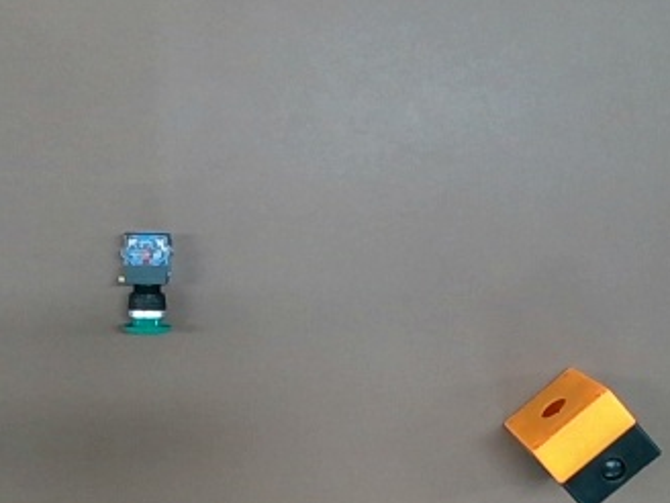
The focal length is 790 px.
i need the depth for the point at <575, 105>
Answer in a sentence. Along the camera's viewing axis, the point at <575, 105> is 0.638m out.
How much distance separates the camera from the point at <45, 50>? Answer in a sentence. The depth of the point at <45, 50> is 0.598m.
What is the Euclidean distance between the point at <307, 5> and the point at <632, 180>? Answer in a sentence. The vector from the point at <307, 5> to the point at <632, 180> has a length of 0.288m.
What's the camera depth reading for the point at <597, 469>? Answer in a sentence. Looking through the camera, the point at <597, 469> is about 0.585m away.
